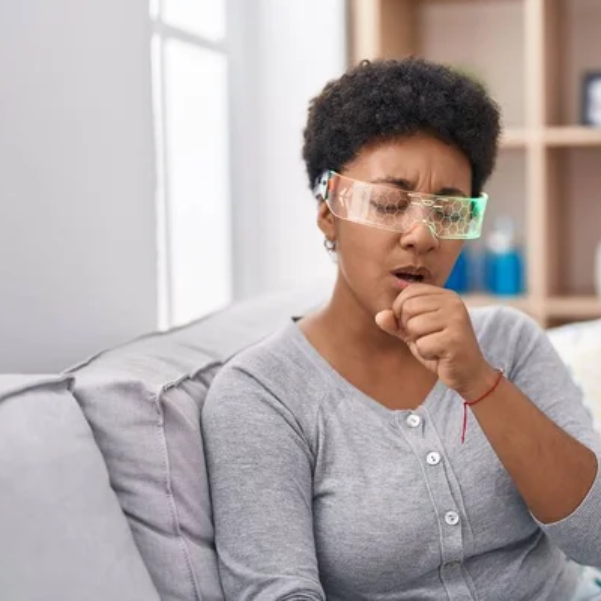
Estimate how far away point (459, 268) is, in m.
3.46
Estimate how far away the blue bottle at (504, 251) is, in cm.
335.4
